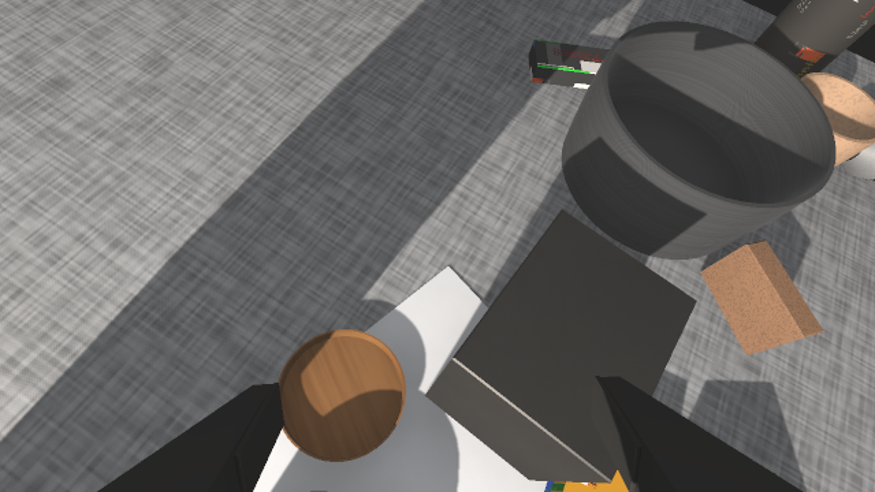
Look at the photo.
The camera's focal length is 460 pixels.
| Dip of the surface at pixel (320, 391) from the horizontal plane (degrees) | 0 |
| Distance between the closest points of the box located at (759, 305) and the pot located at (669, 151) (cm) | 0.8 |
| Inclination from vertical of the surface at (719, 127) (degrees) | 5 |
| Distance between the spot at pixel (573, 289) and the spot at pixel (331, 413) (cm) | 15.4 |
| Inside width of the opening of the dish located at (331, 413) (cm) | 7.0 |
